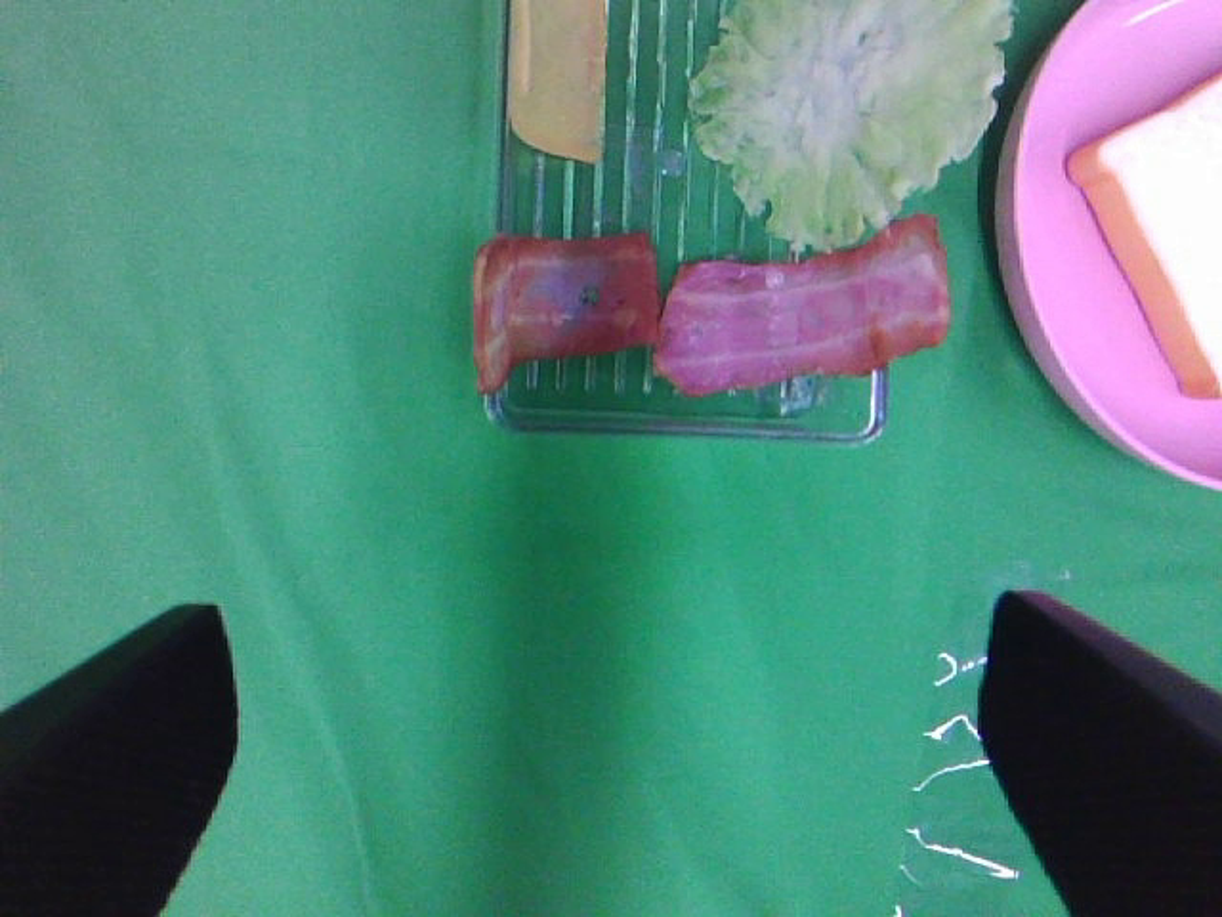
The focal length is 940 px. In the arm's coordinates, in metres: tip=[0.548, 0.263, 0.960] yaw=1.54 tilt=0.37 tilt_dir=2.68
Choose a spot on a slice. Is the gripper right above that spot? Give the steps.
Slice: pixel (1148, 180)
Spot straight below the gripper: (495, 480)
Offset right in the picture ≈ 0.239 m
Offset up in the picture ≈ 0.115 m
Picture right, in the arm's axes = (cos(yaw), sin(yaw)) = (cos(1.54), sin(1.54)) = (0.031, 1.000)
Picture up, in the arm's axes = (-sin(yaw), cos(yaw)) = (-1.000, 0.031)
Move = offset right * picture right + offset up * picture up = 0.239 * (0.031, 1.000) + 0.115 * (-1.000, 0.031) = (-0.108, 0.243) m
Target = tip + move = (0.548, 0.263) + (-0.108, 0.243) = (0.440, 0.506) m
Length of the move = sqrt((-0.108)^2 + 0.243^2) = 0.266 m
Lined up (within 0.02 m)? 0.266 >= 0.02, so no
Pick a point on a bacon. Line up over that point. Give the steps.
Bacon: pixel (745, 325)
Spot straight below the gripper: (495, 480)
Offset right in the picture ≈ 0.091 m
Offset up in the picture ≈ 0.059 m
Picture right, in the arm's axes = (cos(yaw), sin(yaw)) = (cos(1.54), sin(1.54)) = (0.031, 1.000)
Picture up, in the arm's axes = (-sin(yaw), cos(yaw)) = (-1.000, 0.031)
Move = offset right * picture right + offset up * picture up = 0.091 * (0.031, 1.000) + 0.059 * (-1.000, 0.031) = (-0.056, 0.093) m
Target = tip + move = (0.548, 0.263) + (-0.056, 0.093) = (0.492, 0.356) m
Length of the move = sqrt((-0.056)^2 + 0.093^2) = 0.109 m
Lined up to begin with (within 0.02 m)? 0.109 >= 0.02, so no
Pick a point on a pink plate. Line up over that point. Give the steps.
Pink plate: pixel (1127, 56)
Spot straight below the gripper: (495, 480)
Offset right in the picture ≈ 0.245 m
Offset up in the picture ≈ 0.169 m
Picture right, in the arm's axes = (cos(yaw), sin(yaw)) = (cos(1.54), sin(1.54)) = (0.031, 1.000)
Picture up, in the arm's axes = (-sin(yaw), cos(yaw)) = (-1.000, 0.031)
Move = offset right * picture right + offset up * picture up = 0.245 * (0.031, 1.000) + 0.169 * (-1.000, 0.031) = (-0.161, 0.250) m
Target = tip + move = (0.548, 0.263) + (-0.161, 0.250) = (0.387, 0.513) m
Length of the move = sqrt((-0.161)^2 + 0.250^2) = 0.297 m
Lined up to begin with (within 0.02 m)? 0.297 >= 0.02, so no
